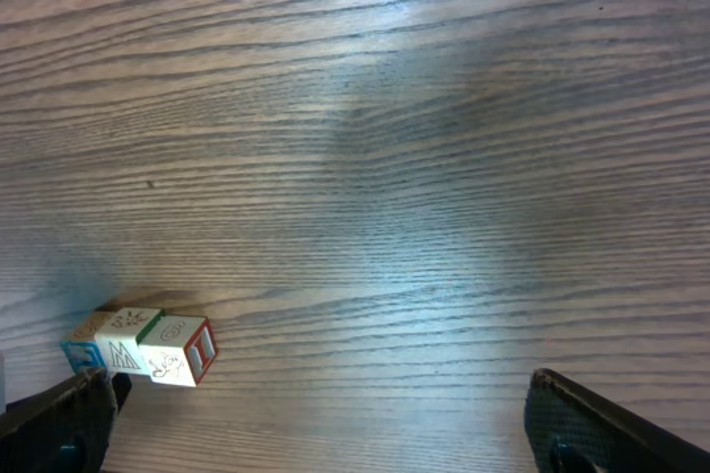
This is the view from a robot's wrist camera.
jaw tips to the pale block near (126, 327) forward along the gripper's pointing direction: 135 mm
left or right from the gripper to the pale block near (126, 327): left
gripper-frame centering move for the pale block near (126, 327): left: 114 mm and down: 85 mm
